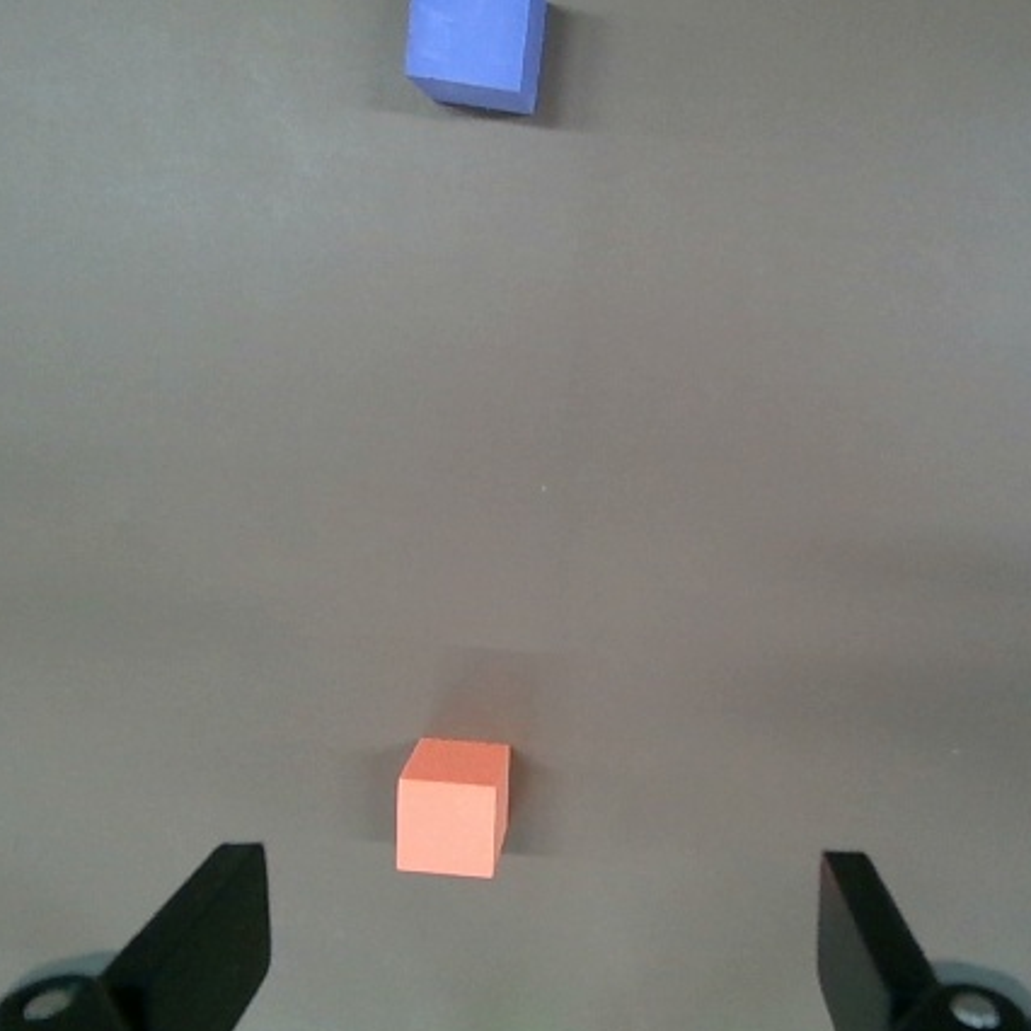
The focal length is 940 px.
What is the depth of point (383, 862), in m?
0.646
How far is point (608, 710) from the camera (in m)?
0.614
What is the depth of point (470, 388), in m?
0.566
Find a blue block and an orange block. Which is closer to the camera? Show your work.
Blue block: pixel (475, 3), depth ≈ 46.1 cm
Orange block: pixel (453, 787), depth ≈ 56.9 cm
Depths: 46.1 < 56.9
Closer: blue block
